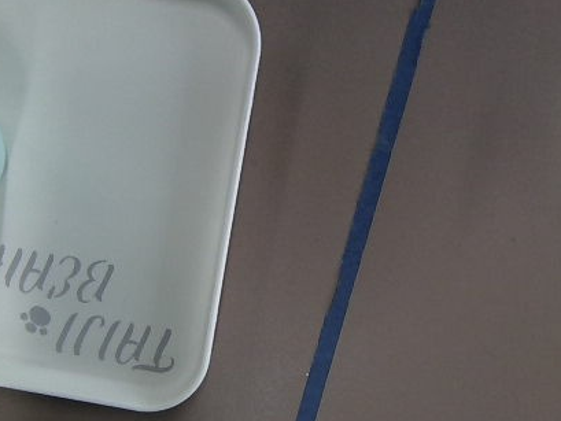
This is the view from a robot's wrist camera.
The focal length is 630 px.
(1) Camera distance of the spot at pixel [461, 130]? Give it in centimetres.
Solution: about 32.4 centimetres
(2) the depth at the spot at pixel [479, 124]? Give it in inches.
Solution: about 12.7 inches
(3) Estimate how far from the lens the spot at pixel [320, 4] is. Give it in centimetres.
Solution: about 32.1 centimetres
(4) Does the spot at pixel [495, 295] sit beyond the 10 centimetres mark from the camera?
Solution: yes
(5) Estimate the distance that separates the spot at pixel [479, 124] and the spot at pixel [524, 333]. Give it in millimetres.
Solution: about 113 millimetres
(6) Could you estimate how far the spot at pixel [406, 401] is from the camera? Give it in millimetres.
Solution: about 334 millimetres
